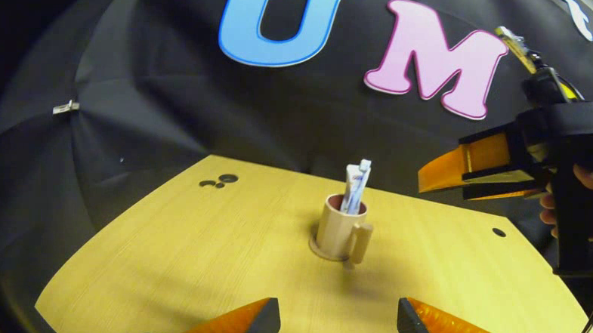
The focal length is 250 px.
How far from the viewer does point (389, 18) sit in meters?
0.451

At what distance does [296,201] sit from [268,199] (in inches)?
2.69

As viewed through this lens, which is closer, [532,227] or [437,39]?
[437,39]

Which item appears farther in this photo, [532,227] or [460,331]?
[532,227]

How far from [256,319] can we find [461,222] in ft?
2.267

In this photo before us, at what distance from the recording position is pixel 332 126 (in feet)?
2.090

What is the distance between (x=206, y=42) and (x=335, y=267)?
68.1 centimetres

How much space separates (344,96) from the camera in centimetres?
58.5

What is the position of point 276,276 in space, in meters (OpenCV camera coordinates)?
(-0.039, 0.196, 0.348)

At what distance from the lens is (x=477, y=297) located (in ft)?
0.981

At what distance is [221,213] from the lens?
492 millimetres

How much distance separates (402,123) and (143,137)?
2.417 feet

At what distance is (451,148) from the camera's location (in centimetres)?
57.0

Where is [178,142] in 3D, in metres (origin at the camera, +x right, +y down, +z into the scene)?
(-0.366, -0.094, 0.686)

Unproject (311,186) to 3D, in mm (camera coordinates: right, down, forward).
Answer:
(42, 62, 671)

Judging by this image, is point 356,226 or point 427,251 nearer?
point 356,226

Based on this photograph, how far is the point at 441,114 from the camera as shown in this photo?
541 millimetres

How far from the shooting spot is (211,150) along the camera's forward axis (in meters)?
0.748

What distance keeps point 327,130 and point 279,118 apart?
0.135m

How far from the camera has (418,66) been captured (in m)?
0.498

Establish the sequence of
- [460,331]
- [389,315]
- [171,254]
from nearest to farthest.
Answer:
1. [460,331]
2. [389,315]
3. [171,254]

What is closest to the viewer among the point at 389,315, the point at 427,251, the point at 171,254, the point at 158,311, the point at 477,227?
the point at 158,311

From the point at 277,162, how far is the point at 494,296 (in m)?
0.697
